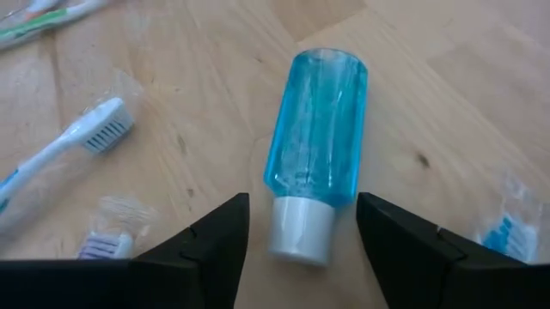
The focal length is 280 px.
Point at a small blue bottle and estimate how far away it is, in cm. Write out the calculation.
Pixel: (317, 150)
Edge pixels: (268, 151), (359, 161)
Size in the image = √((359 − 268)² + (161 − 151)²) = 92 px
Real size ≈ 3.7 cm
Distance = focal length × real size ÷ size in the image = 280 × 3.7 ÷ 92 = 11.3 cm
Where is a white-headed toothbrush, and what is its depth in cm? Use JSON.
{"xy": [87, 130], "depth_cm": 13.4}
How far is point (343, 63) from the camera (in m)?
0.12
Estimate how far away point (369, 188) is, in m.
0.12
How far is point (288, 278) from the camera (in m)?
0.11
